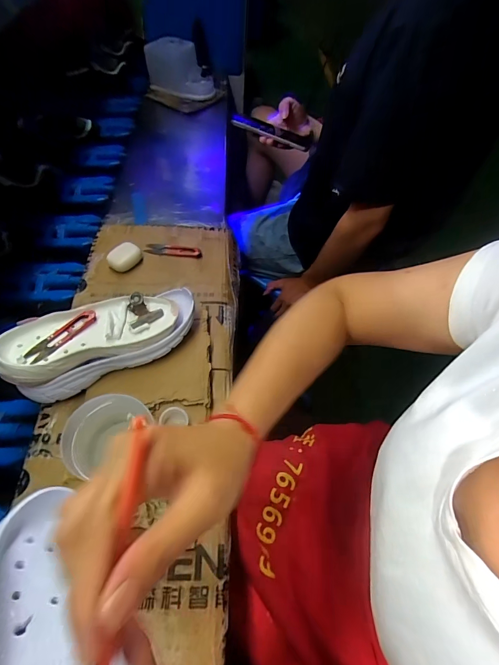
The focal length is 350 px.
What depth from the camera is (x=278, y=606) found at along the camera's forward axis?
0.40 meters

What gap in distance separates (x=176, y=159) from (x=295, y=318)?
116.3cm

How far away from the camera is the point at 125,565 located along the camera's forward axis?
0.14 metres

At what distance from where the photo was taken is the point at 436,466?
0.24 m

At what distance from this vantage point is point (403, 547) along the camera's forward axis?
0.24m

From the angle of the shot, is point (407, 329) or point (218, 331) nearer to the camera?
point (407, 329)

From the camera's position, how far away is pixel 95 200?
0.80m

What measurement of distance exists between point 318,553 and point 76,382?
0.36 m

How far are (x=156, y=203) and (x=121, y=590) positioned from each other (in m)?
0.74

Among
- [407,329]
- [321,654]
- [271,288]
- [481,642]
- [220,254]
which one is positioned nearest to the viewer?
[481,642]

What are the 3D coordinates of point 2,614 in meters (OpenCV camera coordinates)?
(-0.145, 0.166, 0.208)

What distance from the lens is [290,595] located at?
401mm

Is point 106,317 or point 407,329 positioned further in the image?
point 106,317

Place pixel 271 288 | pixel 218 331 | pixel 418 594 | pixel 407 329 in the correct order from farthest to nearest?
pixel 271 288
pixel 218 331
pixel 407 329
pixel 418 594

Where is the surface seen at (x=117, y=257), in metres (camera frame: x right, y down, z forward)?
(-0.228, -0.130, 0.606)

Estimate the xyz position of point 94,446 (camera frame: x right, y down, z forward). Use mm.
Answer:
(-175, 127, 396)

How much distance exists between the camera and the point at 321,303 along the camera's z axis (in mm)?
341

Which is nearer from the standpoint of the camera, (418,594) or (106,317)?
(418,594)

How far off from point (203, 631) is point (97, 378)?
313 millimetres

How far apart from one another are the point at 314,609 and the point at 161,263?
1.782 feet

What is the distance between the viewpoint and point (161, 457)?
174mm

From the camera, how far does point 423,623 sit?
21.2cm

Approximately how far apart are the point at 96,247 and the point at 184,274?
180 mm
